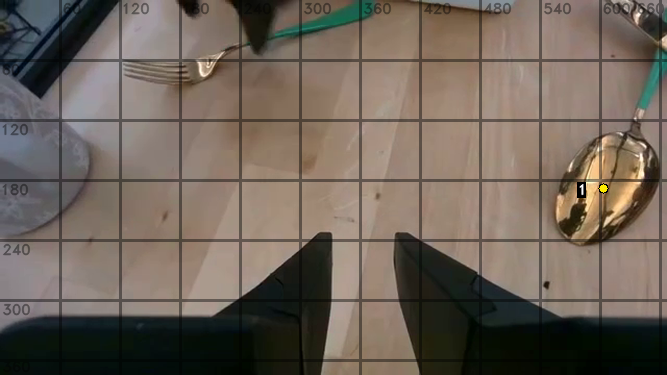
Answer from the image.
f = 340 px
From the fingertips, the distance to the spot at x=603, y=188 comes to 14.8 centimetres.
